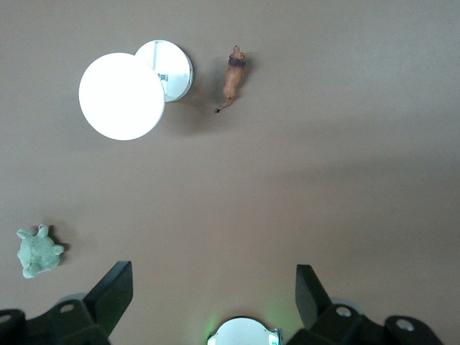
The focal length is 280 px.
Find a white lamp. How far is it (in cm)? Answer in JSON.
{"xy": [125, 88], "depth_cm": 37.9}
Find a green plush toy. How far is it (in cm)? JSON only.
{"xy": [39, 253], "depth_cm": 64.8}
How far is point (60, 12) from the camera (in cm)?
55.9
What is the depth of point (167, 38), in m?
0.565
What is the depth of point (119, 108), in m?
0.383
